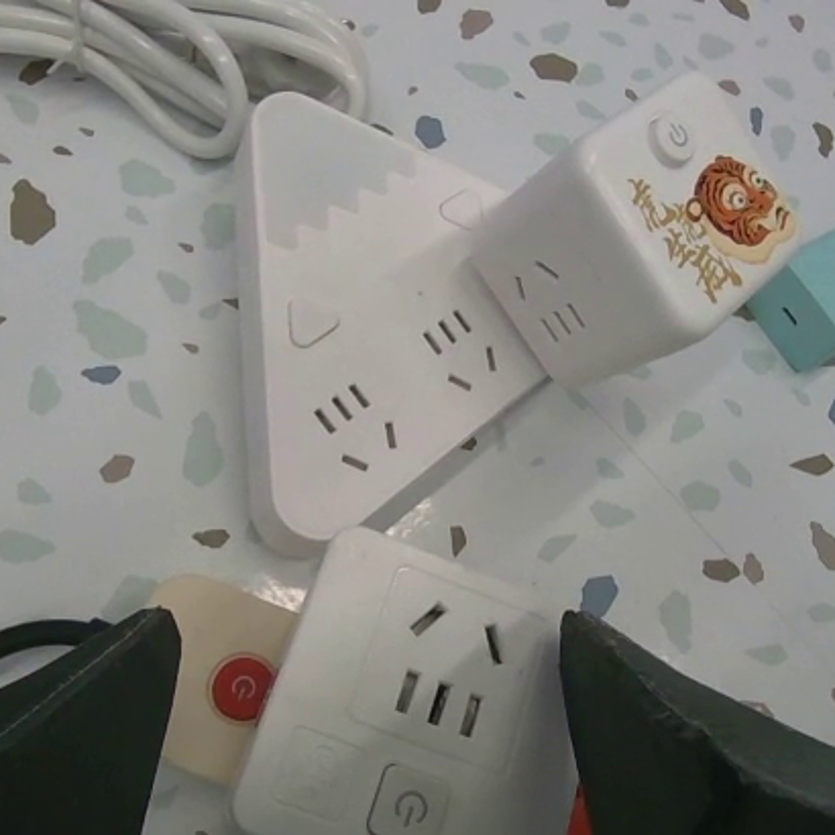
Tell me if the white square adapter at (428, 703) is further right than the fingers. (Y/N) Y
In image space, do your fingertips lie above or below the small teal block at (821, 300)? below
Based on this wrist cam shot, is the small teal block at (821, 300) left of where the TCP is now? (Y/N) N
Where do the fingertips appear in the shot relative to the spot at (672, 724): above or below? above
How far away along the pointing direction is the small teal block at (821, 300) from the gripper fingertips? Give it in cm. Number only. 16.0
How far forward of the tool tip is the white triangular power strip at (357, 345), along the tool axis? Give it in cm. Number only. 10.2
